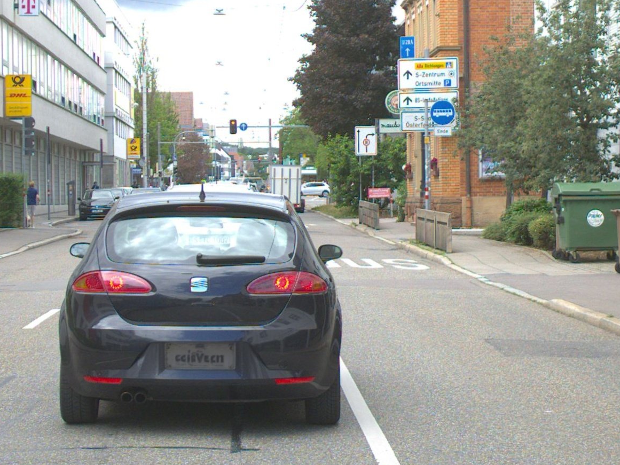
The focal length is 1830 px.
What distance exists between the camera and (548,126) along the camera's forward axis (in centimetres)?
3581

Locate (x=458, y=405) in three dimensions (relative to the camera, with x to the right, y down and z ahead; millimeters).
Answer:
(1030, 1190, 12695)

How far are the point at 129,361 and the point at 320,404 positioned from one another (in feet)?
3.77

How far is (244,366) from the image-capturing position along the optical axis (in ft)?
34.0

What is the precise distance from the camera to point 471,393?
13423 millimetres

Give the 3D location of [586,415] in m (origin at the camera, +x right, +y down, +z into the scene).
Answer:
(1.84, 1.21, 12.29)

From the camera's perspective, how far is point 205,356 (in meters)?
10.3

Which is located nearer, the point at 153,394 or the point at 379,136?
the point at 153,394

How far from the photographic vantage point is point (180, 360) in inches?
408

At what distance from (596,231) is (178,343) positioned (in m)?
23.4

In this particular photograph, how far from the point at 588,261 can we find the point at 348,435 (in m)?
22.8

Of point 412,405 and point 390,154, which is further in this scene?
point 390,154

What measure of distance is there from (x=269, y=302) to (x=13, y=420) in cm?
227

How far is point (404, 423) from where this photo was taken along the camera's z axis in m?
11.6

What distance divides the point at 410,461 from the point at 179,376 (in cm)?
141

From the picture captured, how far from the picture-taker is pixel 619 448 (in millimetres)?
10694

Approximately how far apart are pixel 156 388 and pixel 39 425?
4.27 ft

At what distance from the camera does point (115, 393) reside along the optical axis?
34.3 ft

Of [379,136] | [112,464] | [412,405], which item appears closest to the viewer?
[112,464]

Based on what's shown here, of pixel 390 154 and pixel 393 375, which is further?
pixel 390 154

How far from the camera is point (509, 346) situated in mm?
17434

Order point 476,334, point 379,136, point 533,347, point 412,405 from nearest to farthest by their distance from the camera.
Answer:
1. point 412,405
2. point 533,347
3. point 476,334
4. point 379,136

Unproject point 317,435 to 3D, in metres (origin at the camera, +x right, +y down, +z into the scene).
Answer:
(0.05, 1.22, 11.06)
